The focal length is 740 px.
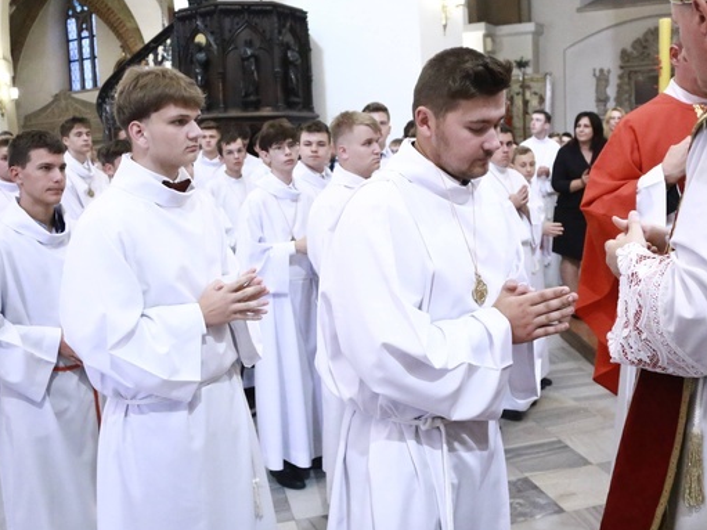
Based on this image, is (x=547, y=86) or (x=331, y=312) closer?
(x=331, y=312)

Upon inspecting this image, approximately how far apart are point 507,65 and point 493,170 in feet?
10.5

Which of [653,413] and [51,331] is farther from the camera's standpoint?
[51,331]

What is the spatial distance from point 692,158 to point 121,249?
5.27 feet

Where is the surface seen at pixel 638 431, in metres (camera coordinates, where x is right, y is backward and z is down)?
(0.67, -1.75, 0.39)

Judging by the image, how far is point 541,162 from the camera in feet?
26.8

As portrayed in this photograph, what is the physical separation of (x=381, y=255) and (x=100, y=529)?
1.32 metres

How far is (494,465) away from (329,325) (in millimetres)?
604

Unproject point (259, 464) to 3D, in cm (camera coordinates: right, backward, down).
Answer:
(-32, -255, 67)

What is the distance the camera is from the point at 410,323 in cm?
175

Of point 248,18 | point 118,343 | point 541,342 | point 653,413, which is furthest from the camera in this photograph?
point 248,18

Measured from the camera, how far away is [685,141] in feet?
7.14

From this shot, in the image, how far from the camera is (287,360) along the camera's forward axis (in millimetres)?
4197

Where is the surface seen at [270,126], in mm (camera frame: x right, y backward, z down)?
(-547, -4893, -915)

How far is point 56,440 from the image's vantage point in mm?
2835

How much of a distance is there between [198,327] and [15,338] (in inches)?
34.4

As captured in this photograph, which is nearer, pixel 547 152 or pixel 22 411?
pixel 22 411

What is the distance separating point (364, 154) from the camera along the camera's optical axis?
3859mm

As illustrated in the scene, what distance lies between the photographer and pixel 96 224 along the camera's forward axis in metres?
2.29

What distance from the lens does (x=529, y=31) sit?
575 inches

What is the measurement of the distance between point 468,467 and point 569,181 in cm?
480

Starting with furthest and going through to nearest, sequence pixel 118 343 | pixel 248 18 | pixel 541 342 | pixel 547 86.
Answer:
pixel 547 86 > pixel 248 18 > pixel 541 342 > pixel 118 343

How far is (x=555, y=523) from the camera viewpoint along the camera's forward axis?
350 cm
